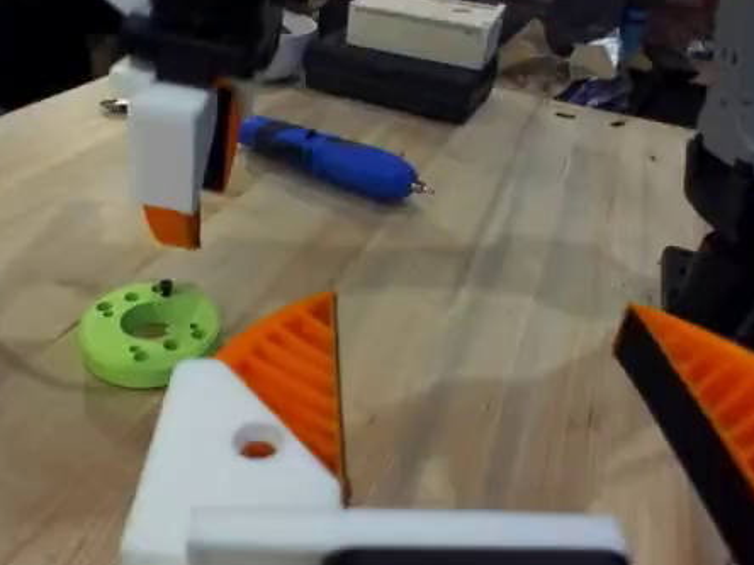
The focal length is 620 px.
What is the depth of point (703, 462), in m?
0.163
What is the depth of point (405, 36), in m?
0.799
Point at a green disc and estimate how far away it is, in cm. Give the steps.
Pixel: (145, 328)
Edges: (80, 335), (218, 335)
Size in pixels = 218 - 80 = 138 px
Physical size ≈ 8.4 cm
Distance from the camera = focal length · physical size / size in pixels = 620 · 8.4 / 138 = 37.7 cm
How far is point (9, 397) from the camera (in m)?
0.364
